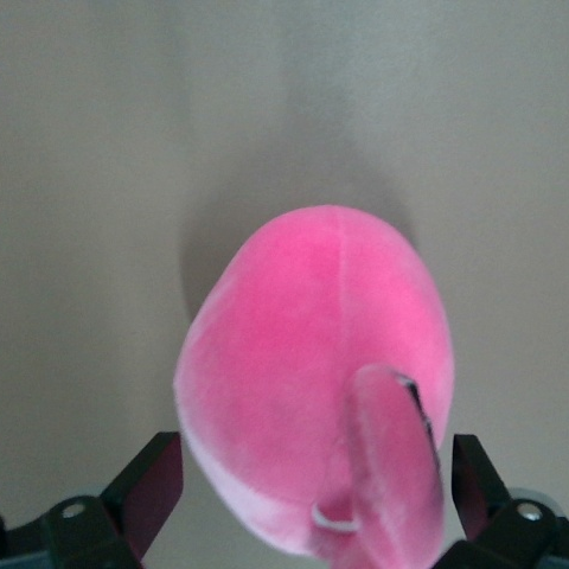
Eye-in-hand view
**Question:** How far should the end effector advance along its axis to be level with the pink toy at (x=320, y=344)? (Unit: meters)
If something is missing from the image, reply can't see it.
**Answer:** 0.031 m

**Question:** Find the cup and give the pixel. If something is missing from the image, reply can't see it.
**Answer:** can't see it

